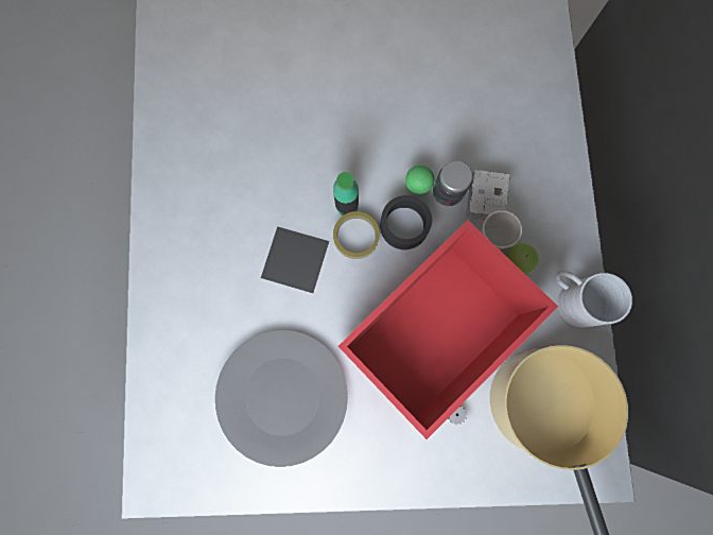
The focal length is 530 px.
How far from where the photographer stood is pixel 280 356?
1.006m

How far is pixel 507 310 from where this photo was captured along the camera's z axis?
1.022 meters

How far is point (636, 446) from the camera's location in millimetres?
1305

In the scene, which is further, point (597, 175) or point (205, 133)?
point (597, 175)

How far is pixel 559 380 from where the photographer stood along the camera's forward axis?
0.998 m

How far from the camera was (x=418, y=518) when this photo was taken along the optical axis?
173.5 cm

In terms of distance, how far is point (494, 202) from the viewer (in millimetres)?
1024

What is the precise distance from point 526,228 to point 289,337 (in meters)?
0.513

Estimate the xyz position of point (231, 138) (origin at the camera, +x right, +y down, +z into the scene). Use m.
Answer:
(-0.261, -0.270, 1.090)

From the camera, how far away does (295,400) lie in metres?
0.992

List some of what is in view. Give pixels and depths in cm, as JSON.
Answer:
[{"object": "box", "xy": [487, 193], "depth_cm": 102.7}, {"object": "cup", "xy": [502, 228], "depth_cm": 103.8}, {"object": "mug", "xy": [596, 298], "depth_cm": 102.5}, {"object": "plate", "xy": [281, 398], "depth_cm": 99.3}]

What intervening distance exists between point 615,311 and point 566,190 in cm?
25.9

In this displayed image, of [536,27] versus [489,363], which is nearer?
[489,363]

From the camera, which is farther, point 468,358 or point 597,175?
point 597,175

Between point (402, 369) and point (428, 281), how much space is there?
6.97 inches

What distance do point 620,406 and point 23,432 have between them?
186.0 cm

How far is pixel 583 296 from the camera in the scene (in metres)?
1.025

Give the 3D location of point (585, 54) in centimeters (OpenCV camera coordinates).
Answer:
(62.9, -58.6, 147.2)
